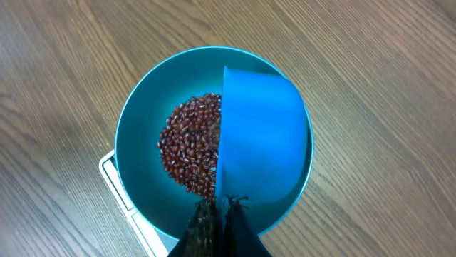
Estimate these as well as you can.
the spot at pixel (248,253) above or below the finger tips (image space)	Below
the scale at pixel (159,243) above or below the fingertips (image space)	Below
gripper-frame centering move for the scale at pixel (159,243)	Left: 8 cm and down: 16 cm
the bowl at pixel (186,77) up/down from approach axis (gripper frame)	Up: 2 cm
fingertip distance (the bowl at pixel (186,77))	17 cm
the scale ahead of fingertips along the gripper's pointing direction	12 cm
